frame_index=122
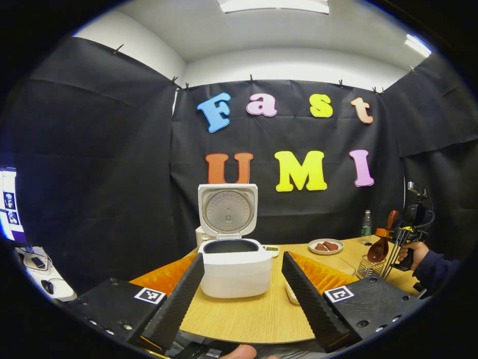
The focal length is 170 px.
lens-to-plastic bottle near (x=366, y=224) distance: 63.3 cm
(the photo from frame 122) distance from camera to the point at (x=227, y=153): 106.0 cm
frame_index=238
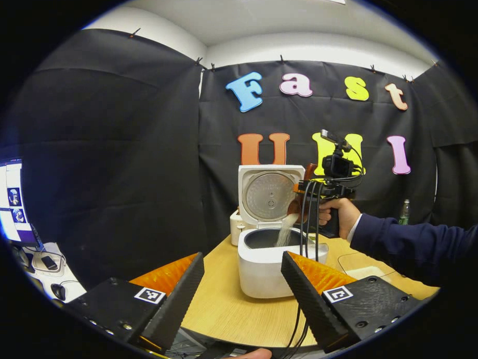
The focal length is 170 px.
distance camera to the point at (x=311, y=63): 84.0 cm
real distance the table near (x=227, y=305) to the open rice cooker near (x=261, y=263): 19.1 cm
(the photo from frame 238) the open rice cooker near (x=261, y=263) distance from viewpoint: 29.6 cm
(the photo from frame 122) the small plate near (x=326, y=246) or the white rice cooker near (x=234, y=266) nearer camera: the white rice cooker
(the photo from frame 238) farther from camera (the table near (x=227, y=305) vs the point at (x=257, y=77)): the point at (x=257, y=77)
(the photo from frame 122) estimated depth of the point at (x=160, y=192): 95.4 cm
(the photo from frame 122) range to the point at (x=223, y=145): 107.0 cm
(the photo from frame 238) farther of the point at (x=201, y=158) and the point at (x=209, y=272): the point at (x=201, y=158)
